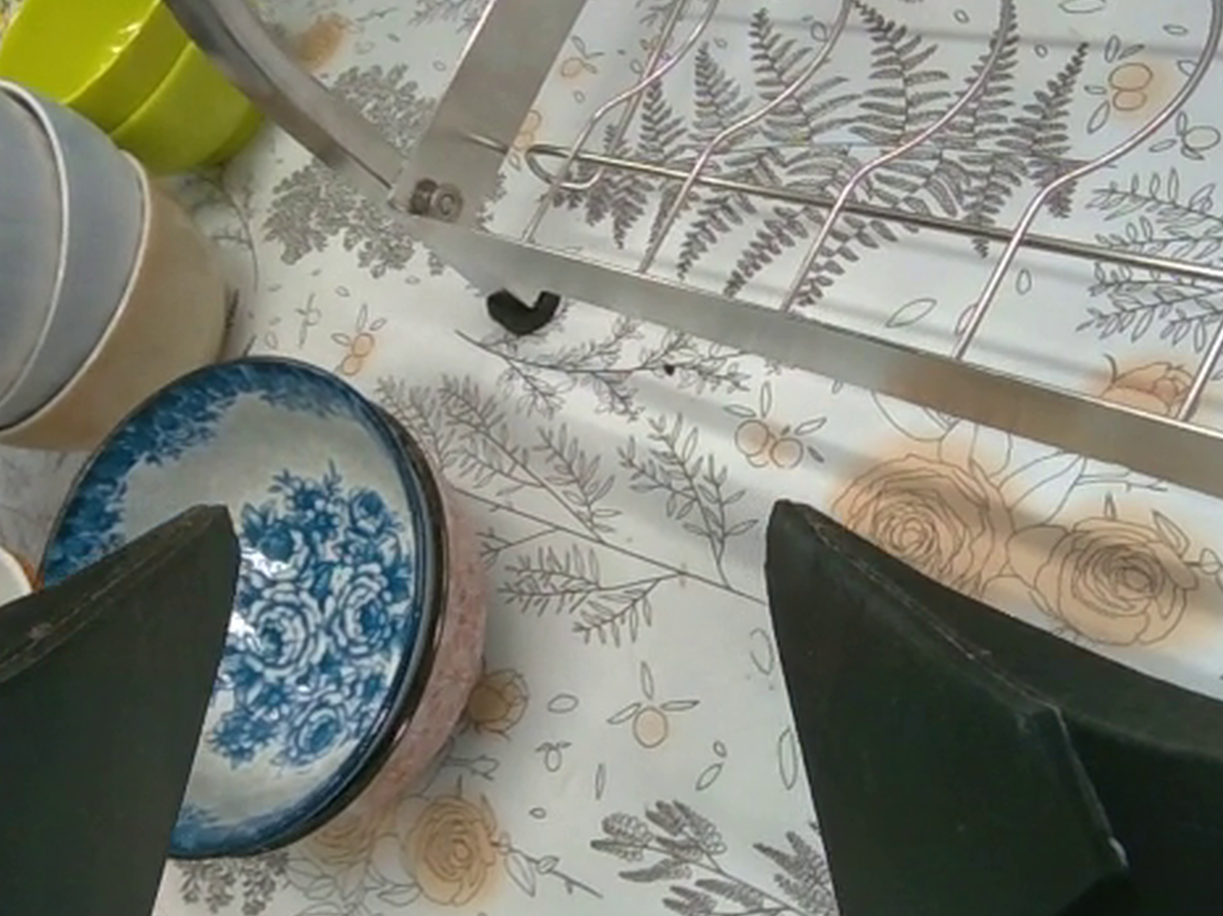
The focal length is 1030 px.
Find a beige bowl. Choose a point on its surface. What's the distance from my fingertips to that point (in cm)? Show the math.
Where the fingertips would meet: at (497, 530), depth ≈ 14.9 cm
Beige bowl: at (166, 334), depth ≈ 35.6 cm
Forward = object depth − fingertip depth = 35.6 − 14.9 = 20.7 cm
Right of the fingertips ≈ -11.6 cm
Down from the fingertips ≈ -4.1 cm
Distance = √(forward² + right² + down²) = √(20.7² + (-11.6)² + (-4.1)²) = 24.1 cm
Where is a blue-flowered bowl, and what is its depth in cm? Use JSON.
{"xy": [271, 439], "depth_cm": 28.4}
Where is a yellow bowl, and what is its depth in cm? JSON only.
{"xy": [66, 51], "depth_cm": 44.5}
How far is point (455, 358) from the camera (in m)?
0.333
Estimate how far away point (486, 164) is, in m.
0.276
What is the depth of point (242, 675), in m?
0.286
